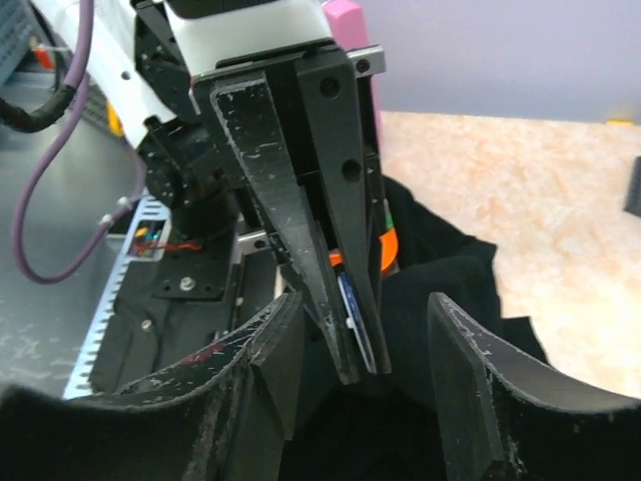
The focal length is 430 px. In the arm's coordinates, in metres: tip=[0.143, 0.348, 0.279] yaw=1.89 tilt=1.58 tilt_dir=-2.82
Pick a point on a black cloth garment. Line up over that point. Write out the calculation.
Black cloth garment: at (367, 440)
Spot straight below the gripper: (355, 343)
Gap right in the picture ≈ 0.029 m
Gap up in the picture ≈ 0.030 m (as if seen from straight overhead; perspective puts the point's pixel below the landing spot)
Picture right, in the arm's axes = (cos(yaw), sin(yaw)) = (cos(1.89), sin(1.89)) = (-0.314, 0.949)
Picture up, in the arm's axes = (-sin(yaw), cos(yaw)) = (-0.949, -0.314)
Move = gap right * picture right + gap up * picture up = 0.029 * (-0.314, 0.949) + 0.030 * (-0.949, -0.314) = (-0.038, 0.018) m
New position = tip + move = (0.143, 0.348) + (-0.038, 0.018) = (0.105, 0.366) m
Distance to move = sqrt((-0.038)^2 + 0.018^2) = 0.042 m
Lined up before moving (within 0.02 m)? 0.042 >= 0.02, so no
